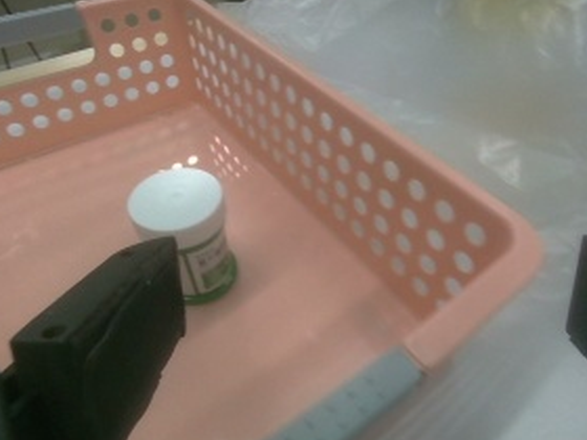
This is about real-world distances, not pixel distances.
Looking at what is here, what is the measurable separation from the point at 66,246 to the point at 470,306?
221 mm

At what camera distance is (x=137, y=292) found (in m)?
0.08

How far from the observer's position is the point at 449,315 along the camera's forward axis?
123 mm

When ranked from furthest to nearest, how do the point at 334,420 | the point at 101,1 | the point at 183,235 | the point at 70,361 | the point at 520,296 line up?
the point at 101,1
the point at 520,296
the point at 183,235
the point at 334,420
the point at 70,361

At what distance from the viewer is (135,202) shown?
200 millimetres

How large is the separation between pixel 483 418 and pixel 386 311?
0.205 ft

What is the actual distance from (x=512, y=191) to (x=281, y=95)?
15.6 cm

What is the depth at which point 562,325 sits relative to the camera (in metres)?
0.21

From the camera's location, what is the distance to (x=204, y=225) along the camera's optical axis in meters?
0.19

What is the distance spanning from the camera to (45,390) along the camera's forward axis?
0.06 meters

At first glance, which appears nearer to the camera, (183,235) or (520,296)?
(183,235)

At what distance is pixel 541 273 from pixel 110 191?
0.838 feet

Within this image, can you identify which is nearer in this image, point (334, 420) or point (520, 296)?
point (334, 420)

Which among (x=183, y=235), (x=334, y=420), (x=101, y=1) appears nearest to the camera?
(x=334, y=420)

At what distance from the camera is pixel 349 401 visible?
107 mm

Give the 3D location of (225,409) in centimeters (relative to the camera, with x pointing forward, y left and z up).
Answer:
(19.3, 2.8, -8.0)

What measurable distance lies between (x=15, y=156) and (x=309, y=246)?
20.4cm

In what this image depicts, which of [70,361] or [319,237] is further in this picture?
[319,237]

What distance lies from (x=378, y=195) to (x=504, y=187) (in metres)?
0.12

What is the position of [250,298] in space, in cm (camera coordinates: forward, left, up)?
(22.9, 2.1, -3.9)

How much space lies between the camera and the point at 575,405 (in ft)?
0.61

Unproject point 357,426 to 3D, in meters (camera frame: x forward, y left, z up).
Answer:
(0.103, -0.015, -0.048)

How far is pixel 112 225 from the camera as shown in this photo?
0.27 m
